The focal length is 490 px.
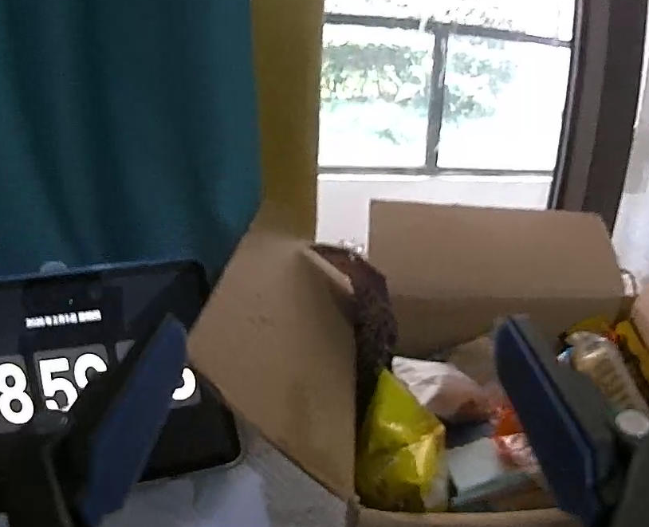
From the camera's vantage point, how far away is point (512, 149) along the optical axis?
2062 mm

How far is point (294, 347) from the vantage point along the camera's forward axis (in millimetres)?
277

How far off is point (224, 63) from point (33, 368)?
26.5 centimetres

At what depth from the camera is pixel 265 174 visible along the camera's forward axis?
356mm

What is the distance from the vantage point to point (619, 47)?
16.55 inches

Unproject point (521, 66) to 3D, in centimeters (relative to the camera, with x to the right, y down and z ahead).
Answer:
(86.6, -84.3, 188.1)

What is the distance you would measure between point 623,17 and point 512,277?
0.31m

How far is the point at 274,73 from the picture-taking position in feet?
1.02

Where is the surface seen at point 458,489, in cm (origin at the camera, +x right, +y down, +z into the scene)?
(8.4, 14.7, 28.0)

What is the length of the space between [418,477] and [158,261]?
0.25 m

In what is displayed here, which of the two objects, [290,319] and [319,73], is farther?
[319,73]

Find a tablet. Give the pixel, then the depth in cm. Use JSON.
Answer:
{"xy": [60, 367], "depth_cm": 32.9}

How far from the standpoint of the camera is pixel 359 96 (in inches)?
73.55

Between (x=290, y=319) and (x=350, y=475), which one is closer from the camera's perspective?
(x=350, y=475)

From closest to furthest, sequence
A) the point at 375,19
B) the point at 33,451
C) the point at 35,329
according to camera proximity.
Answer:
the point at 33,451 → the point at 35,329 → the point at 375,19

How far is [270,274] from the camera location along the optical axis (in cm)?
30.5

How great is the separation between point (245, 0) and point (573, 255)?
385mm

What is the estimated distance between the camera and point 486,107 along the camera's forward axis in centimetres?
195.4
